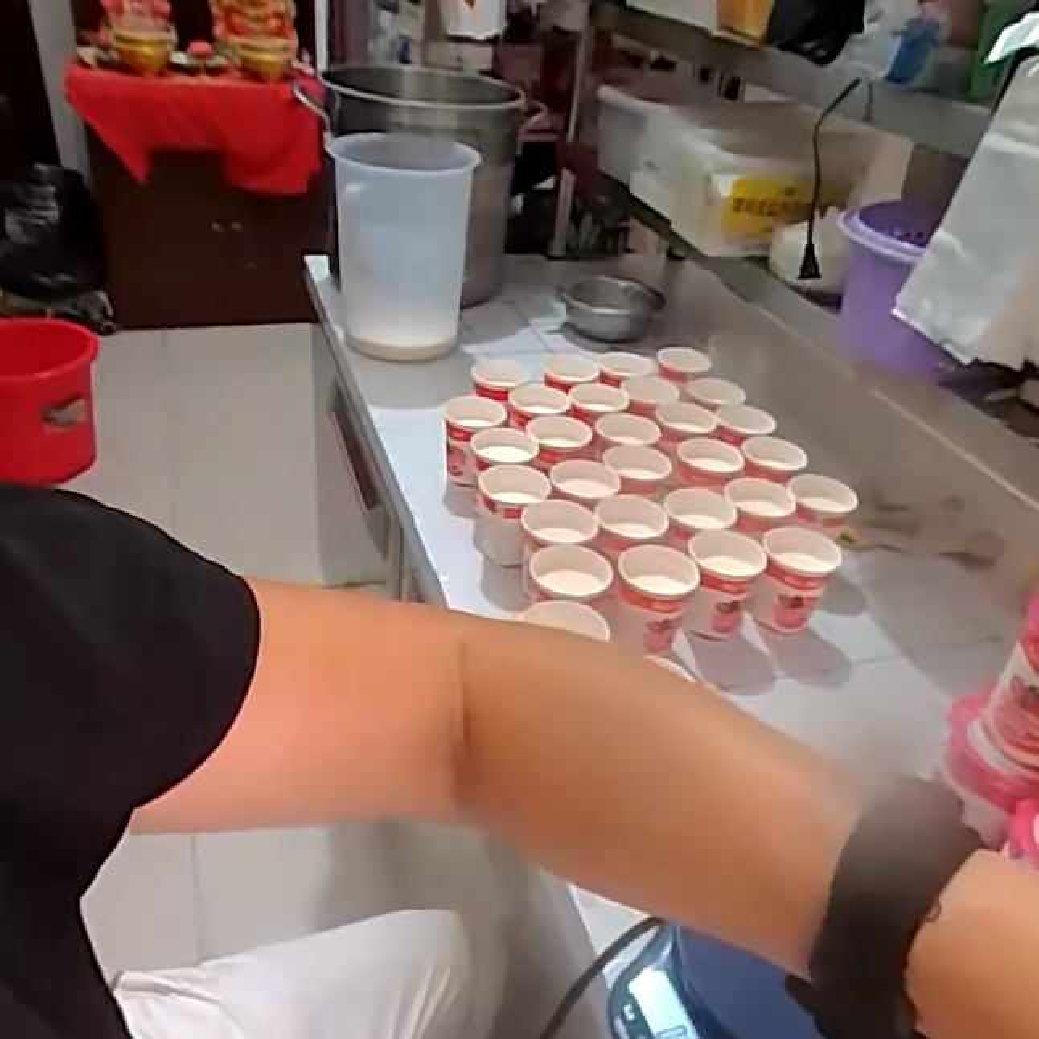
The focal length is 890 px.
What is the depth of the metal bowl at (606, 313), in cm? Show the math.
Opposite edges: (560, 293), (660, 308)
True size ≈ 16.0 cm
Size in pixels = √((660 - 560)² + (308 - 293)²) = 101 px
Distance from the camera = focal length × true size / size in pixels = 890 × 16.0 / 101 = 141.0 cm
